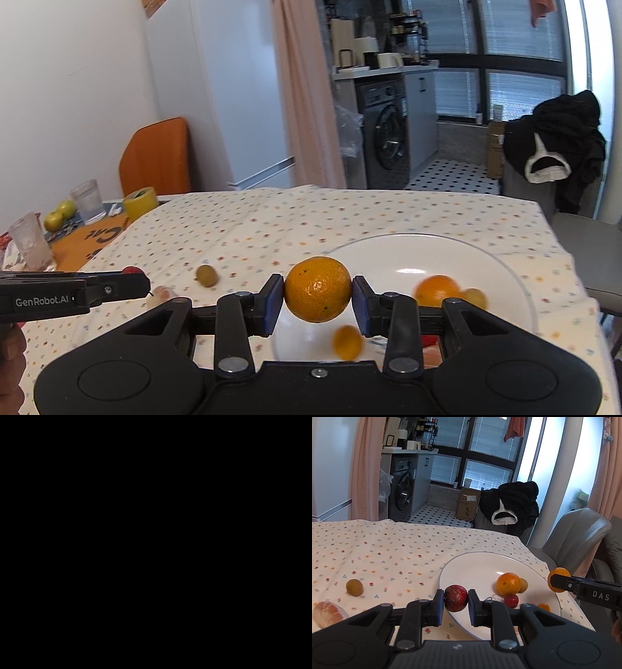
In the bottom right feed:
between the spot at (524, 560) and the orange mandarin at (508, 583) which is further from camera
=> The spot at (524, 560).
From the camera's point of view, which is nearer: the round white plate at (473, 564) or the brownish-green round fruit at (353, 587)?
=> The brownish-green round fruit.
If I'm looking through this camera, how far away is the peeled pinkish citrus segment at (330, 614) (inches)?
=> 6.3 inches.
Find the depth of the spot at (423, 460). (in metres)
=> 2.084 metres.
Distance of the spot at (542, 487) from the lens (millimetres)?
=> 1332 millimetres.
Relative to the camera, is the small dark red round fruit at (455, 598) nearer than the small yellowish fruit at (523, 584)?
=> Yes.
